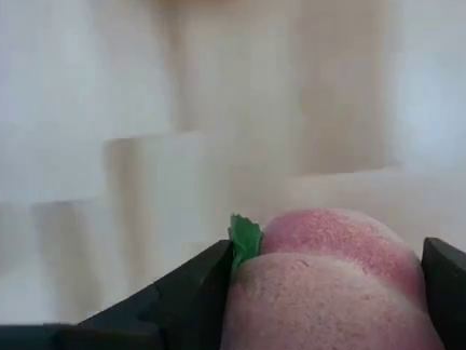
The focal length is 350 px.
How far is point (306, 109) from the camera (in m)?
0.165
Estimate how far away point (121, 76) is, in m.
0.170
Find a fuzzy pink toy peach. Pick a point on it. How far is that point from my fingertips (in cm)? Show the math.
Where the fingertips would meet: pixel (317, 255), depth ≈ 10.9 cm
Fuzzy pink toy peach: pixel (333, 286), depth ≈ 8.5 cm
Ahead = object depth - fingertip depth = 8.5 - 10.9 = -2.4 cm
Right of the fingertips ≈ 0.2 cm
Down from the fingertips ≈ 0.4 cm
Total distance = √(ahead² + right² + down²) = √((-2.4)² + 0.2² + 0.4²) = 2.4 cm
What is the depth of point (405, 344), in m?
0.082
